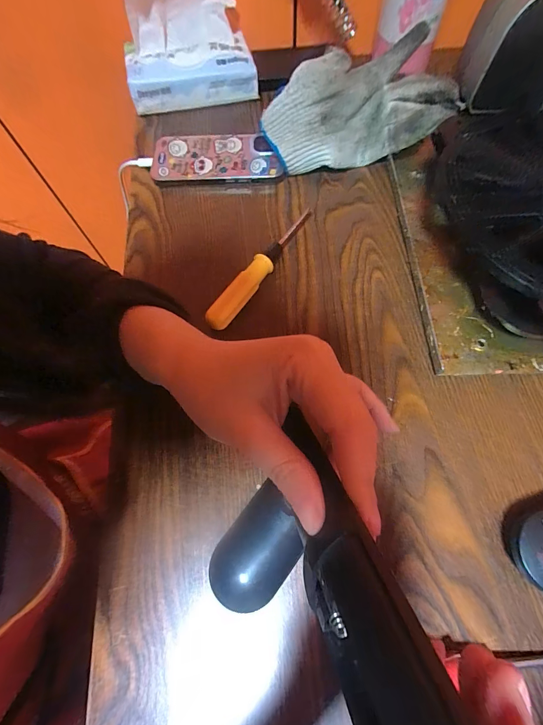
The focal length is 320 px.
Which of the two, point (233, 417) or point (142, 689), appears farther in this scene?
point (142, 689)

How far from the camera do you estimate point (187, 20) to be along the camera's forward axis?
364 mm

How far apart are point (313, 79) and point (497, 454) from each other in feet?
1.173

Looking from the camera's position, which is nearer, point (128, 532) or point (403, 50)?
point (128, 532)

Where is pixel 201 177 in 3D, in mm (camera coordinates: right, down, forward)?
(-74, -198, 359)

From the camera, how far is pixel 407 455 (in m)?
0.237

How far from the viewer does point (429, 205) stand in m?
0.323

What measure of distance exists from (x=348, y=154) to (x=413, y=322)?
0.193 metres

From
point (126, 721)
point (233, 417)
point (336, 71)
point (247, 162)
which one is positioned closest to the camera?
point (233, 417)

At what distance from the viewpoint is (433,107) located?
29.1 centimetres

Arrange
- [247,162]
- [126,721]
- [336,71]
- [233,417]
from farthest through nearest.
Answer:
[247,162] > [336,71] > [126,721] > [233,417]

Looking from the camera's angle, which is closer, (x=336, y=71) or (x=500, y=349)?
(x=500, y=349)

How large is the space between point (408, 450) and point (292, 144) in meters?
0.313

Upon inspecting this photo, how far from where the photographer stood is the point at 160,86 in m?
0.382

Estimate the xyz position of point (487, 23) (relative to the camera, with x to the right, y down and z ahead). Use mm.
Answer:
(211, -328, 313)

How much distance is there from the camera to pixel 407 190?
33.1 cm

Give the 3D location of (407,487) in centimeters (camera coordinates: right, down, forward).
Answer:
(10.1, 9.2, 22.8)

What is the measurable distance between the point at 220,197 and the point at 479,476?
0.365m

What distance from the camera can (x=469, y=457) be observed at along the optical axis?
0.761ft

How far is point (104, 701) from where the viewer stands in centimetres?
19.1

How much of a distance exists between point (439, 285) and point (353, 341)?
0.314 feet

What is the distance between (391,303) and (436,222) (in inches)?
4.07

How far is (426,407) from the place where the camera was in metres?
0.250
